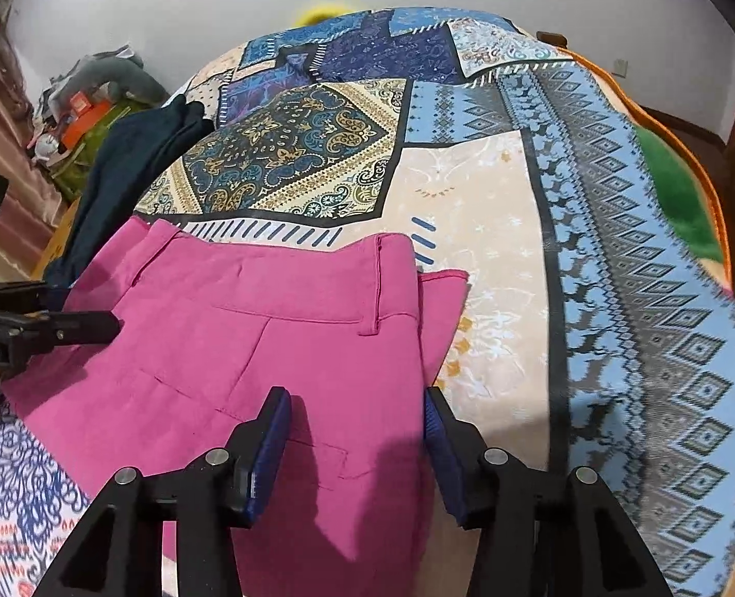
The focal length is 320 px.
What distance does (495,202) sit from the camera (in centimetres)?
16.5

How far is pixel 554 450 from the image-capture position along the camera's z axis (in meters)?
0.080

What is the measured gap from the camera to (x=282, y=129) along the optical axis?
0.236m

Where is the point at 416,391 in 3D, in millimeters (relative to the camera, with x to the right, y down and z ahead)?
(17, 32, 106)

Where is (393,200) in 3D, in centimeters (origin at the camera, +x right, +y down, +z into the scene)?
(1.6, -6.1, 19.0)

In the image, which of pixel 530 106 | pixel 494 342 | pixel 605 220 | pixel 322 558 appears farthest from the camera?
pixel 530 106

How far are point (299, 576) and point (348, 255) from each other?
138mm

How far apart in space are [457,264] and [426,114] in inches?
6.12

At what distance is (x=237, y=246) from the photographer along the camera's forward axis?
17.6 cm

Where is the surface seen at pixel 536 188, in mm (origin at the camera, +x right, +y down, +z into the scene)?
(100, -66, 162)

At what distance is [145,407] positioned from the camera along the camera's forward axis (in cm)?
11.7

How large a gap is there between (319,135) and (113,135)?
0.385 m

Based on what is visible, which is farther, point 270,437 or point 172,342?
point 172,342

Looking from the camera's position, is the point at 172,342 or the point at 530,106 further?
the point at 530,106

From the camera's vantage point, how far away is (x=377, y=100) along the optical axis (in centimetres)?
24.0

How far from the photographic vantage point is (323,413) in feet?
0.357

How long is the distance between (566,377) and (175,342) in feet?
0.561

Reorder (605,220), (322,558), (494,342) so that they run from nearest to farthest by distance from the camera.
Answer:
(322,558) < (494,342) < (605,220)

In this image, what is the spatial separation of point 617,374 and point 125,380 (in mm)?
215

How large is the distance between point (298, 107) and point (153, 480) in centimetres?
29.0

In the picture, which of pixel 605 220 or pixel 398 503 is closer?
pixel 398 503

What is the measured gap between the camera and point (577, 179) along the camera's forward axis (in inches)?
6.09

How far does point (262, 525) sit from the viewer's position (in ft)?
0.284
